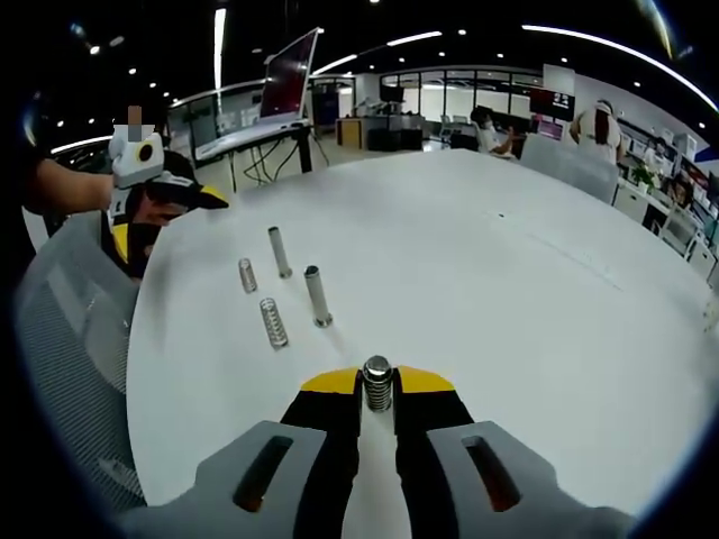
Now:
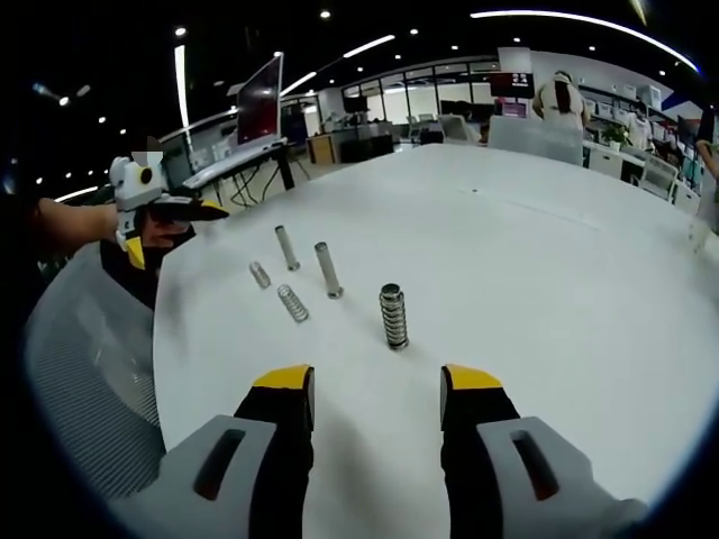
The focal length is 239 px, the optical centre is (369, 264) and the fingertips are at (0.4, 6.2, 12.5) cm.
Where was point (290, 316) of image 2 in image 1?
[268, 338]
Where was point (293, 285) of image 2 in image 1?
[279, 300]
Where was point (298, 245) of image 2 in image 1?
[296, 245]
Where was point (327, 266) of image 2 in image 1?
[317, 294]
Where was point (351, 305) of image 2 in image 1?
[338, 339]
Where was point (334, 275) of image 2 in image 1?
[323, 303]
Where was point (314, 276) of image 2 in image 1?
[303, 294]
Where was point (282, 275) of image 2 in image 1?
[270, 282]
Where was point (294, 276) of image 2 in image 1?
[284, 286]
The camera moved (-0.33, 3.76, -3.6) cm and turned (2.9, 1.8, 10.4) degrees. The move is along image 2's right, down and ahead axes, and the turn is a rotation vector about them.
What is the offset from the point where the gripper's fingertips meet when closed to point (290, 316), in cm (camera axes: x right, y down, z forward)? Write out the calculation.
Same point in image 1: (268, 338)
Lens distortion: too large to triangulate
Depth by eye ≈ 22.0 cm
Right of the camera ≈ -7.7 cm
Down from the camera ≈ 5.1 cm
From the fingertips = (right, down, depth) - fingertips = (-7.7, 5.1, 22.0) - (0.4, 6.2, 12.5) = (-8.1, -1.1, 9.5) cm
Between the fingers? no
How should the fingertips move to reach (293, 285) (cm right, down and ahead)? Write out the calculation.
Same point in image 1: (279, 300)
Lens distortion: small
With the camera's turn undone = (279, 300) rotated by (-2.9, -1.8, -10.4) degrees = (279, 330)
Disparity in y = 330 - 285 = 45 px
Pixels from centre = 330 - 264 = 66 px
Depth = (focal length * move down - pixels from centre * move ahead) / disparity = (239 * 3.76 - 66 * (-3.6)) / 45 = (898.64 - (-237.6)) / 45 = 1136.24 / 45 = 25.2 cm
Right of the camera ≈ -8.3 cm
Down from the camera ≈ 2.4 cm
From the fingertips = (right, down, depth) - fingertips = (-8.3, 2.4, 25.2) - (0.4, 6.2, 12.5) = (-8.7, -3.8, 12.7) cm
Between the fingers? no
